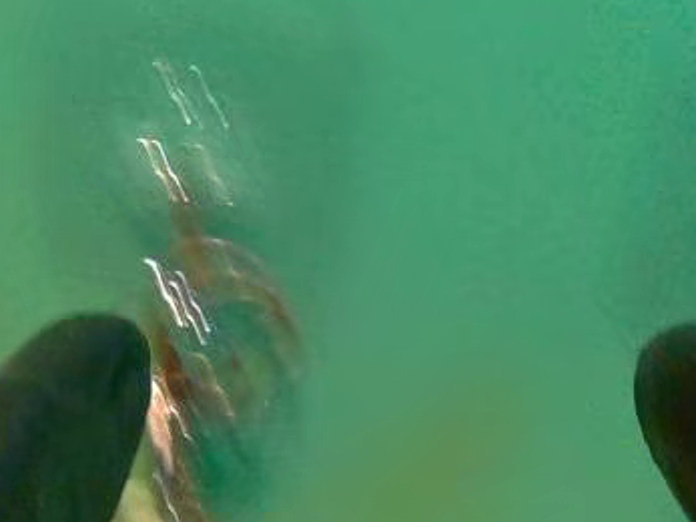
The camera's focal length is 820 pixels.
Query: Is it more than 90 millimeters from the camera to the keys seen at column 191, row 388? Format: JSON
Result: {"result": true}
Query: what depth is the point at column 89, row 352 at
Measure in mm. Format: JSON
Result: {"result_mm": 87}
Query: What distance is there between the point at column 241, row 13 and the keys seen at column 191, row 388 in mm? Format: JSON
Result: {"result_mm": 76}
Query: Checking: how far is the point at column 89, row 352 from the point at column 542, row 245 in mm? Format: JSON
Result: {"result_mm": 86}
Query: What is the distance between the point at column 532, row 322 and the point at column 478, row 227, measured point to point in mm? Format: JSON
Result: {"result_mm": 22}
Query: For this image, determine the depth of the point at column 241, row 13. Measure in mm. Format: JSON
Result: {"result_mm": 130}
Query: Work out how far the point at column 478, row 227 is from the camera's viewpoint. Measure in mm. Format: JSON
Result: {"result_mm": 145}
